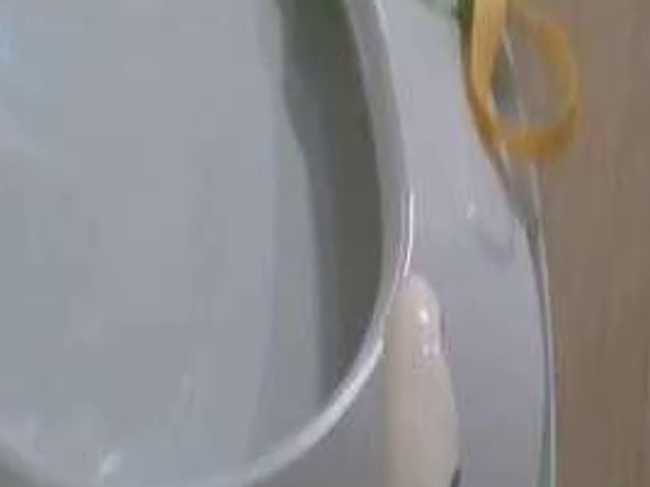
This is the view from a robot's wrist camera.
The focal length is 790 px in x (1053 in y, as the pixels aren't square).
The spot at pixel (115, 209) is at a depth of 0.31 metres.
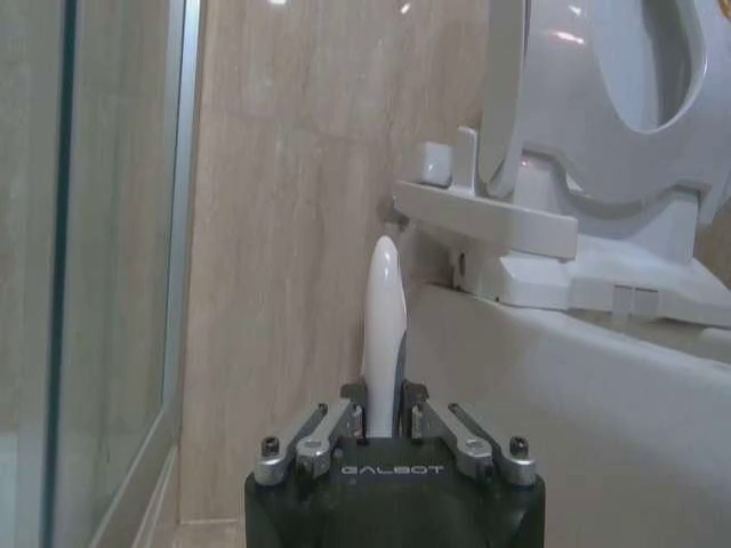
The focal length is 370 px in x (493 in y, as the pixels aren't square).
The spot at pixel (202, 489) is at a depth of 0.71 metres.
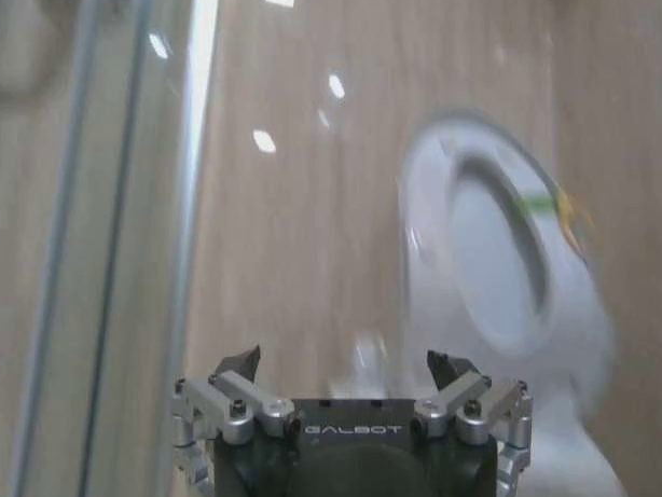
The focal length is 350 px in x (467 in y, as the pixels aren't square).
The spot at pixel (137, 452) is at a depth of 0.74 metres.
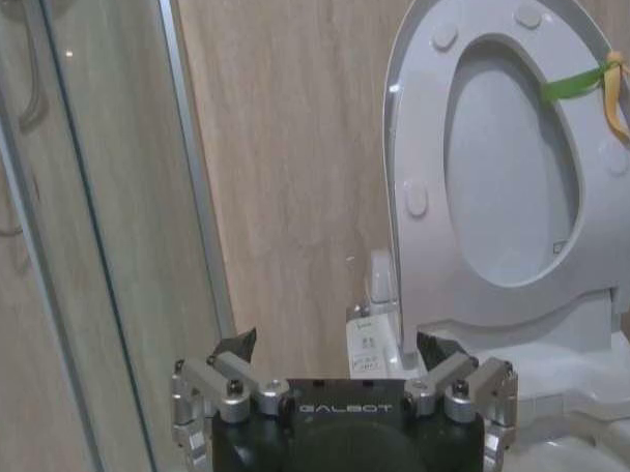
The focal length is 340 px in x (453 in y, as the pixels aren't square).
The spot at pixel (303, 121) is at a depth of 0.85 metres.
